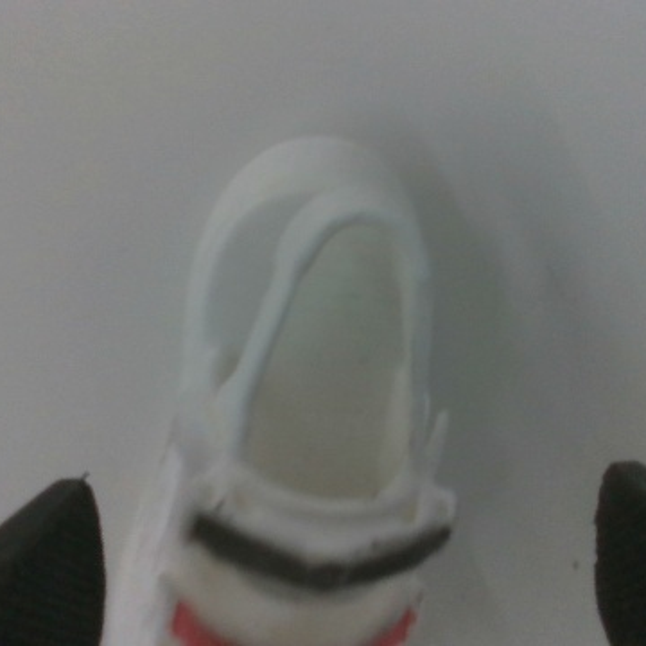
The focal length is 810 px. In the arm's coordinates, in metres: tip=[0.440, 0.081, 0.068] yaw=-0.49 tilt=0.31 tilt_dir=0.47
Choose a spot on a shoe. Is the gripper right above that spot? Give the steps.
Shoe: at (309, 431)
Going straight down, the gripper lands at: (304, 432)
Error right in the image: about 0.001 m
Error up in the image: about 0.000 m
Image right, in the arm's axes = (cos(yaw), sin(yaw)) = (cos(-0.49), sin(-0.49)) = (0.882, -0.471)
Image up, in the arm's axes = (-sin(yaw), cos(yaw)) = (0.471, 0.882)
Move = error right * image right + error up * image up = 0.001 * (0.882, -0.471) + 0.000 * (0.471, 0.882) = (0.001, 0.000) m
Target = tip + move = (0.440, 0.081) + (0.001, 0.000) = (0.441, 0.081) m
Length of the move = sqrt(0.001^2 + 0.000^2) = 0.001 m
Lined up (within 0.02 m)? 0.001 < 0.02, so yes
